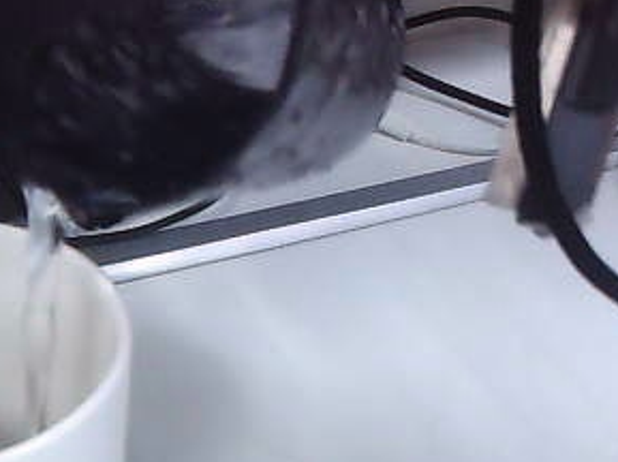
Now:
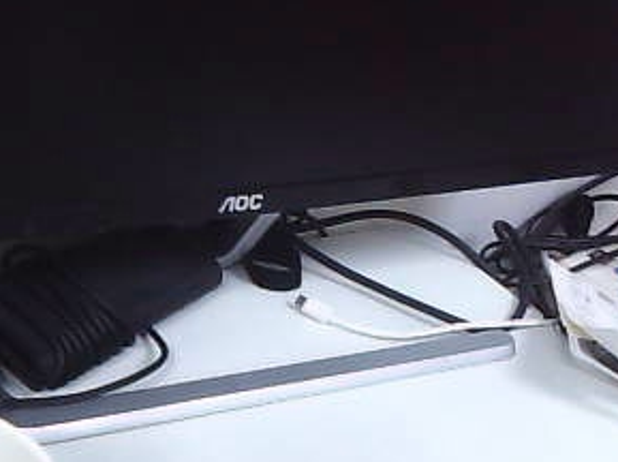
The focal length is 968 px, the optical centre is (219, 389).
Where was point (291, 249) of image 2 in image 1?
hidden
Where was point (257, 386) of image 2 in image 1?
[333, 211]
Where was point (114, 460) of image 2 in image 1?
[178, 300]
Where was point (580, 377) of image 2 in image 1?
out of view
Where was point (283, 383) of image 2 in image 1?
[361, 207]
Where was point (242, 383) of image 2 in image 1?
[316, 210]
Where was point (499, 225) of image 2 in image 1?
hidden
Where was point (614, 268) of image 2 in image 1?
out of view
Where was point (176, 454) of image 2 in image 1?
[246, 290]
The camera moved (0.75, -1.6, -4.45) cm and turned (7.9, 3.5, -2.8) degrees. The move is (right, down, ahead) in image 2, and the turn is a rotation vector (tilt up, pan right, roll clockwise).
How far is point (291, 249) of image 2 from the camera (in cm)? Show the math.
In image 1: hidden, so can't triangulate
Estimated depth ≈ 61.3 cm
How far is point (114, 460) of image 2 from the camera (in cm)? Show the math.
In image 1: (178, 300)
Lens distortion: small
With the camera's turn undone = (178, 300) rotated by (-7.9, -3.5, 2.8) degrees = (120, 430)
Parallax in y = 430 - 460 = -30 px
Pixels from centre = 430 - 389 = 41 px
Depth = (focal length * move down - pixels from centre * move ahead) / parallax = (968 * (-1.6) - 41 * (-4.45)) / (-30) = (-1548.8 - (-182.45)) / (-30) = -1366.35 / (-30) = 45.5 cm
